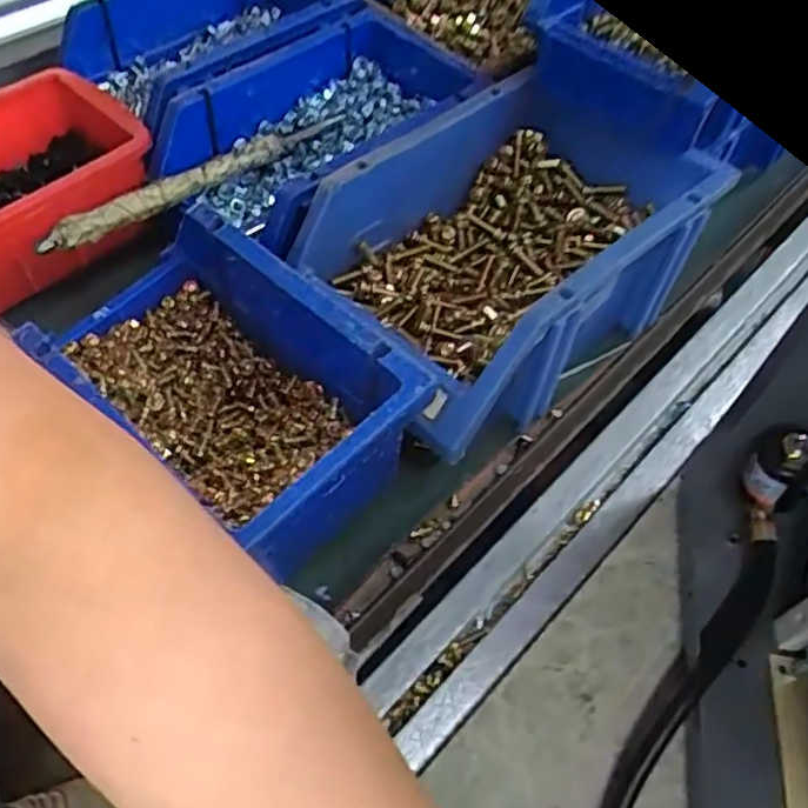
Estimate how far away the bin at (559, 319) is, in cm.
35.3
